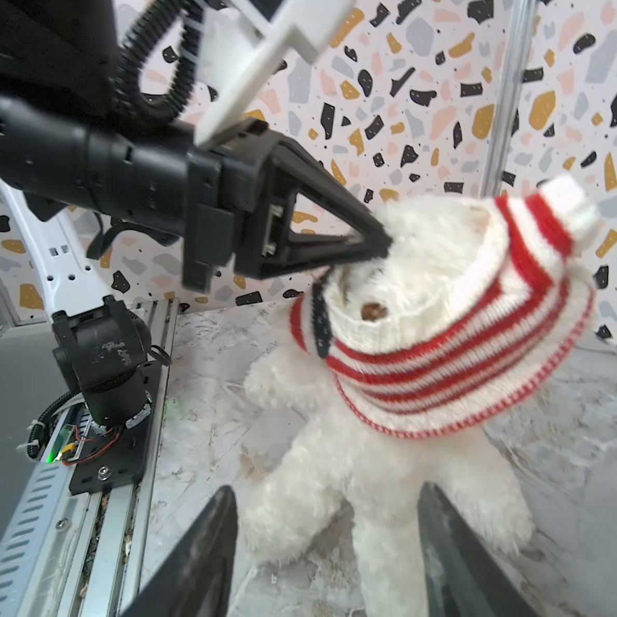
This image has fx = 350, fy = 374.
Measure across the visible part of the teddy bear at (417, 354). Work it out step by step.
True size ≈ 22.9 cm
Edges: (358, 567), (462, 197)
Apparent size = √((462 - 358)² + (567 - 197)²) = 384 px
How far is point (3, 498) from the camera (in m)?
0.363
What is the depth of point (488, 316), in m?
0.148
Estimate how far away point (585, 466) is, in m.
0.394
